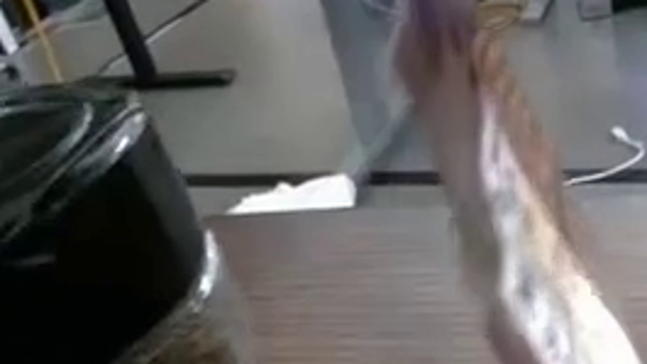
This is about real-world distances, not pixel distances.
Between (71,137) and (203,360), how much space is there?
0.097 feet

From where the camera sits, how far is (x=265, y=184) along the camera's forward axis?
2332mm

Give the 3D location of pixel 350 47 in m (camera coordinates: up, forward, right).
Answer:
(0.348, 2.147, 0.080)

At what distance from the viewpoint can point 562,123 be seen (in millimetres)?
2232

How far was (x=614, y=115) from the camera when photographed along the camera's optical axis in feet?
7.21

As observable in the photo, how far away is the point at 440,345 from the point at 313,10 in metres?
3.50

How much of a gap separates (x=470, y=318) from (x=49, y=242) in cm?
14.6

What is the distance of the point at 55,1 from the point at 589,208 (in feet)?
13.76

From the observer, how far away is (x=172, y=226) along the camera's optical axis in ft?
0.32

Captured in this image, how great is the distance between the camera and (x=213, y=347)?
3.96 inches

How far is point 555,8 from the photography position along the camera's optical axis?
3046mm

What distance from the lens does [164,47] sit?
367.8cm

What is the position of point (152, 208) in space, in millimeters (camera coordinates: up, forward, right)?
(-3, 93, -18)

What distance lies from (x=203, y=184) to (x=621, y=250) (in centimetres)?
226.1

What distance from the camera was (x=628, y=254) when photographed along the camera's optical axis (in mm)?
217

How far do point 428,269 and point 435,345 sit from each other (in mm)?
34

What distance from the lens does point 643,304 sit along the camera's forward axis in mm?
197

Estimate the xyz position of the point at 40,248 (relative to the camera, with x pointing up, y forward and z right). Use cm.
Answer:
(-0.7, 8.4, -2.7)
